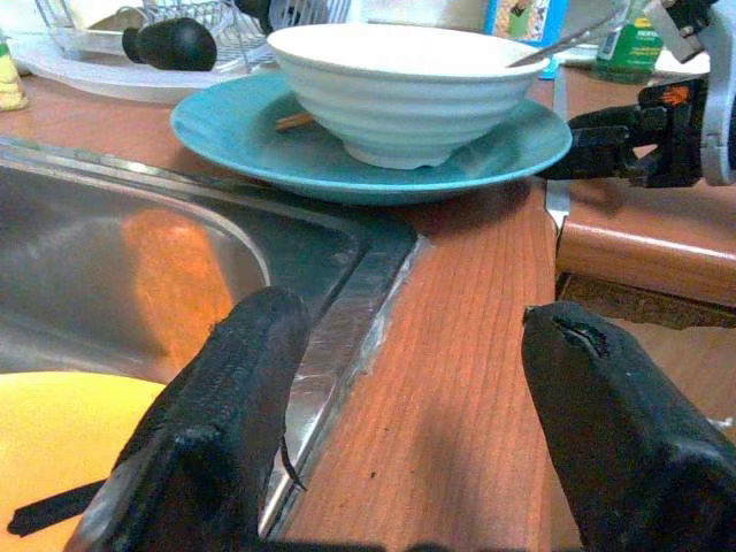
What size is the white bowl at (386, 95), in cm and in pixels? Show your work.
Real size ≈ 12.1 cm
Edges: (294, 91), (518, 103)
Size in pixels = √((518 - 294)² + (103 - 91)²) = 224 px
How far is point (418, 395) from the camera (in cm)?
15.9
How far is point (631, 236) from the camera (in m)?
0.267
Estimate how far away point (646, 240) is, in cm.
26.5
